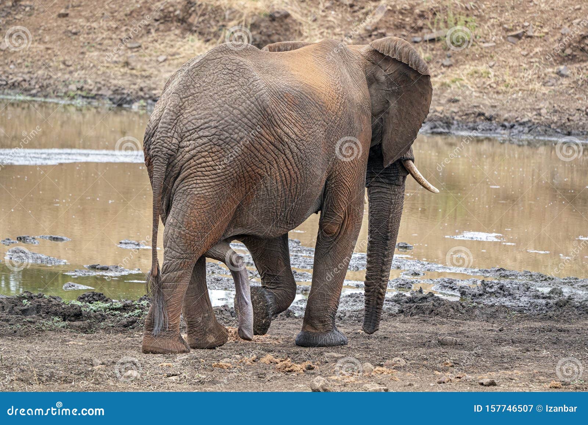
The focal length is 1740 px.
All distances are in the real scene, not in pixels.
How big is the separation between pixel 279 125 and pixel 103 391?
114 inches

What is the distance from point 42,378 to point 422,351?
160 inches

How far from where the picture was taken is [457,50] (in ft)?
206

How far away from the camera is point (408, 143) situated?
51.1 ft

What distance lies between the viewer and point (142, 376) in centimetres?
1135

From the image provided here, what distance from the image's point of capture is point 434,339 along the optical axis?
15414mm

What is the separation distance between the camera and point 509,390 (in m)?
11.5

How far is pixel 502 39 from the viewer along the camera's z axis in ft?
209

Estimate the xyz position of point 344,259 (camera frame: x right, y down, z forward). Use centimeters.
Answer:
(43, 39, 1474)

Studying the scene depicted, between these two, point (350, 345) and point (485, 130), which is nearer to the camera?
point (350, 345)

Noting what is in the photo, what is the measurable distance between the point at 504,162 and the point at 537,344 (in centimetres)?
2765

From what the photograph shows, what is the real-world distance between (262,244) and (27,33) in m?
59.0

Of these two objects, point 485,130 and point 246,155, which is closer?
point 246,155

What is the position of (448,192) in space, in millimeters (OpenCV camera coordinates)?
(2959, -380, 33375)

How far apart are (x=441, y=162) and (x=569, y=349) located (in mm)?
26338

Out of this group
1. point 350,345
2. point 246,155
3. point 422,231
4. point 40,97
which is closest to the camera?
point 246,155

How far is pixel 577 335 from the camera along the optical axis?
52.4 ft

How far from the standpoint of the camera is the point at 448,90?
57562 millimetres

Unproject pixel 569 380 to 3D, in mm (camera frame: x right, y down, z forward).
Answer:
(1914, 1167, 12109)

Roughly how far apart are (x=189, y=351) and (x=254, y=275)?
7108 millimetres

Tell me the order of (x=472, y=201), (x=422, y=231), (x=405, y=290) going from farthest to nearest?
(x=472, y=201), (x=422, y=231), (x=405, y=290)

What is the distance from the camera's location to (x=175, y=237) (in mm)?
12180
